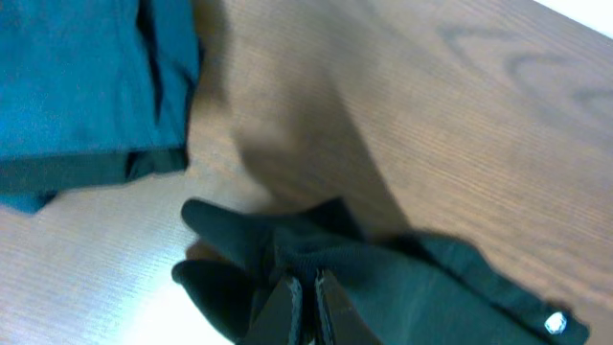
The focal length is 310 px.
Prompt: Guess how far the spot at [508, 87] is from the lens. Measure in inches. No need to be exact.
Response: Roughly 15 in.

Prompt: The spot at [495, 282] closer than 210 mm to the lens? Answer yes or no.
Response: No.

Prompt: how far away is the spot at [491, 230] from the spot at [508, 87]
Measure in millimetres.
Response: Roughly 173 mm.

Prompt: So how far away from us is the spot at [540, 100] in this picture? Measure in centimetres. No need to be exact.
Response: Roughly 38 cm.

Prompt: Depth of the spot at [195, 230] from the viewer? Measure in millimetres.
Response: Roughly 282 mm.

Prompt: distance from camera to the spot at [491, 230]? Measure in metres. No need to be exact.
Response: Roughly 0.35 m.

